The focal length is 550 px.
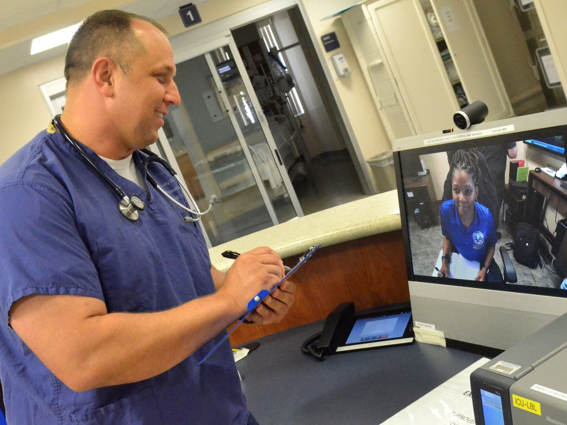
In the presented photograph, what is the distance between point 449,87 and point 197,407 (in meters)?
5.23

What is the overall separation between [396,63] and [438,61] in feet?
1.75

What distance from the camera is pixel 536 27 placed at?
6638 millimetres

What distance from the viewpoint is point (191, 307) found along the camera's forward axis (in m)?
0.86

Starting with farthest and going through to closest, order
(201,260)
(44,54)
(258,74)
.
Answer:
(258,74), (44,54), (201,260)

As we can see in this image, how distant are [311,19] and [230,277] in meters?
5.76

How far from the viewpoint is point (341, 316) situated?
4.89 ft

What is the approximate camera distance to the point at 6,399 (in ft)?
3.18

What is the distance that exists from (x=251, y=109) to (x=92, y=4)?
197cm

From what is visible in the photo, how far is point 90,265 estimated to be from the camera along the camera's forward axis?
0.83 metres

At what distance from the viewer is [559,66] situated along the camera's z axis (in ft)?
16.4

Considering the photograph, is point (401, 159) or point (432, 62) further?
point (432, 62)

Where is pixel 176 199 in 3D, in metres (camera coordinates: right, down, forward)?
(-0.23, -0.03, 1.18)

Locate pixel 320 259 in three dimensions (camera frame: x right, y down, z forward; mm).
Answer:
(112, 141, 1668)

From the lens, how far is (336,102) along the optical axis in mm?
6469

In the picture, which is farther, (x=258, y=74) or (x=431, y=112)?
(x=258, y=74)

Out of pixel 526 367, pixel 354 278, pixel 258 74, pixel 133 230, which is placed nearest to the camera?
pixel 526 367

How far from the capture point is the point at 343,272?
164 centimetres

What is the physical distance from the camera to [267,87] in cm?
801

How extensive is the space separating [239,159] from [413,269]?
5.01 m

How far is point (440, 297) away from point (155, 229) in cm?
65

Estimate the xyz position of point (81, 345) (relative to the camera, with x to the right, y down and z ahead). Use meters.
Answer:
(-0.27, 0.18, 0.75)

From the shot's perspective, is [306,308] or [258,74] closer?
[306,308]
